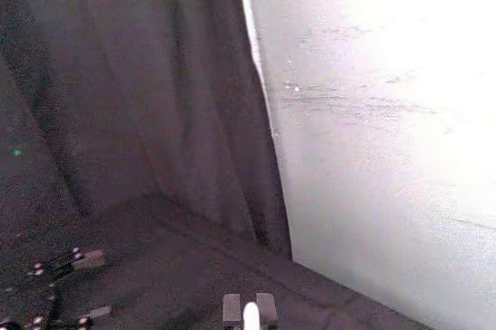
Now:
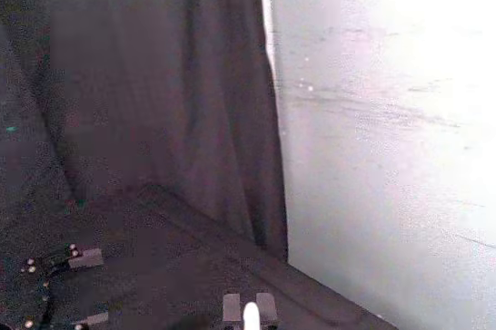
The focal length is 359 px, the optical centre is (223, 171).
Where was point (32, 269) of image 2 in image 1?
[39, 272]
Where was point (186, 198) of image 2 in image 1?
[188, 205]
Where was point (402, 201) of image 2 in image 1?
[393, 190]
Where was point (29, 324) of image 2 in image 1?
[38, 320]
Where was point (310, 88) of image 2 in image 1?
[296, 89]
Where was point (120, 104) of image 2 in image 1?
[117, 119]
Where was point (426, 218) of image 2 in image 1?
[417, 204]
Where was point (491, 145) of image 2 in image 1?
[468, 127]
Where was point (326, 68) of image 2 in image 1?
[309, 68]
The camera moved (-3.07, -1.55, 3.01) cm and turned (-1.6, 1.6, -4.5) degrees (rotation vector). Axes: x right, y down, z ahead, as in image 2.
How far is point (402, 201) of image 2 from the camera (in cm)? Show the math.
In image 1: (393, 190)
Lens distortion: small
Without the rotation = (393, 190) rotated by (1.6, -1.6, 4.5) degrees = (379, 192)
Shift in x = 379 - 402 = -23 px
Pixels from centre = 379 - 223 = 156 px
Depth = (focal length · move right - pixels from centre · move ahead) / shift = (359 · (-3.07) - 156 · 3.01) / (-23) = (-1102.13 - 469.56) / (-23) = -1571.69 / (-23) = 68.3 cm
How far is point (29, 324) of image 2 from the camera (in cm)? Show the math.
In image 1: (38, 320)
Lens distortion: small
Without the rotation = (38, 320) rotated by (1.6, -1.6, 4.5) degrees = (16, 295)
Shift in y = 295 - 324 = -29 px
Pixels from centre = 295 - 171 = 124 px
Depth = (focal length · move down - pixels from centre · move ahead) / shift = (359 · (-1.55) - 124 · 3.01) / (-29) = (-556.45 - 373.24) / (-29) = -929.69 / (-29) = 32.1 cm
